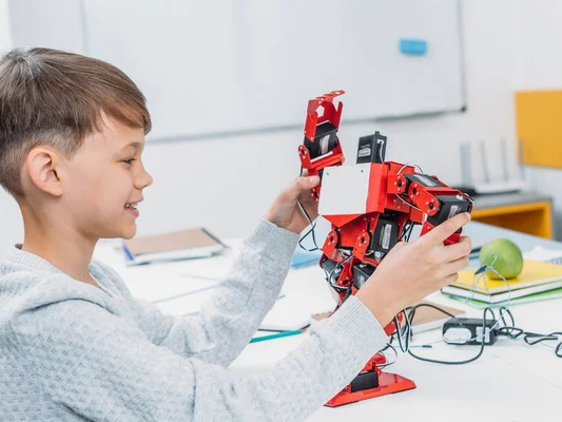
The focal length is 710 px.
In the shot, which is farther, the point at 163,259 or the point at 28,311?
the point at 163,259

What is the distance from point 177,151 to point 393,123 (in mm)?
1081

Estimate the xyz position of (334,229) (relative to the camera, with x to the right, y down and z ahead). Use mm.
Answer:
(84, 29, 1113)

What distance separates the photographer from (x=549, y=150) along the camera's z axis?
3.52 meters

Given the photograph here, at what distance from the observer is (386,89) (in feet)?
11.2

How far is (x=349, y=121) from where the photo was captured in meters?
3.39

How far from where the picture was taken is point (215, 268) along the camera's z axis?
1923 mm

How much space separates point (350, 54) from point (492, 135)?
92 cm

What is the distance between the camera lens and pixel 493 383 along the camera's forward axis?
1.09 metres

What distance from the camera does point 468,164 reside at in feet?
11.9

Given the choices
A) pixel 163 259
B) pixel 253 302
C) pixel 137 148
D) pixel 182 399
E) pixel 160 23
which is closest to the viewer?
pixel 182 399

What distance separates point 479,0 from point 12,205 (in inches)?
95.3

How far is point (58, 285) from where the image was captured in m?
0.85

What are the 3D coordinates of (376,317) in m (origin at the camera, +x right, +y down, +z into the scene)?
(0.12, 0.14, 0.92)

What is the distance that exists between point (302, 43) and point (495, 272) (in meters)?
1.96

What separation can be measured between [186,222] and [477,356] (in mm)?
2139

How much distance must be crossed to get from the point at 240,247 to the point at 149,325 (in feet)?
0.70

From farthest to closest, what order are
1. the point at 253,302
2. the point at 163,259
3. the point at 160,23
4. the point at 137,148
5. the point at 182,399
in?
the point at 160,23 > the point at 163,259 > the point at 253,302 > the point at 137,148 > the point at 182,399

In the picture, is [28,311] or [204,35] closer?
[28,311]

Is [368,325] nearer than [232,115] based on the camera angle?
Yes

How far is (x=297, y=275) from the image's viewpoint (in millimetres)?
1812

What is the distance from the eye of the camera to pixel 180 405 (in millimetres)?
830

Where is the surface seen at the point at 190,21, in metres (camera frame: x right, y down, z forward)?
(-0.39, -0.81, 3.05)
